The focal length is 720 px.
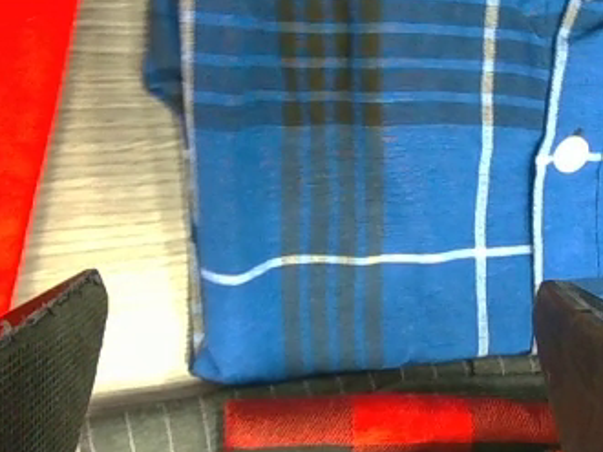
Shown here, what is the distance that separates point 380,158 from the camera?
0.22 metres

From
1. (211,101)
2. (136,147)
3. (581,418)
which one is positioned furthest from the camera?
(136,147)

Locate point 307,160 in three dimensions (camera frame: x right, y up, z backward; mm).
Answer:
(2, 20, -217)

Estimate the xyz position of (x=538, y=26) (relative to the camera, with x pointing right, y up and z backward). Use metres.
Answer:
(0.074, 0.062, -0.217)

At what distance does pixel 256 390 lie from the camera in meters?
0.24

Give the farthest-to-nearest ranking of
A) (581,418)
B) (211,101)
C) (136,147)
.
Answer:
(136,147) → (211,101) → (581,418)

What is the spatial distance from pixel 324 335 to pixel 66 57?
4.53 inches

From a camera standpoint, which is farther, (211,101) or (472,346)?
(472,346)

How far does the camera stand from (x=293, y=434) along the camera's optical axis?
21.9 centimetres

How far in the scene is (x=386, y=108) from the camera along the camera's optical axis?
0.709ft

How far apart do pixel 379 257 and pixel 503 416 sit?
6.6 centimetres

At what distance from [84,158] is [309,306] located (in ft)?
0.27

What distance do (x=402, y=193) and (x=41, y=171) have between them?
0.351 ft

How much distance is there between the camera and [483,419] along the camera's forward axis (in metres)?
0.23

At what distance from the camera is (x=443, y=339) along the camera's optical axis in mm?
244

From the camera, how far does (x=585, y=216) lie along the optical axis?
0.796 ft

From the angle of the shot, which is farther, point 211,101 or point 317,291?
point 317,291

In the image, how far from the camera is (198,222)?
0.693ft

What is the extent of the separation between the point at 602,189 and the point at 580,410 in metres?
0.14

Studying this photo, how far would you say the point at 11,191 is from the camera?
0.651ft

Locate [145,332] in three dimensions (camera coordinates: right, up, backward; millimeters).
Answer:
(-50, -34, -237)

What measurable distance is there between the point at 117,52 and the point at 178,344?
0.10 m

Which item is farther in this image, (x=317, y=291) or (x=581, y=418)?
(x=317, y=291)
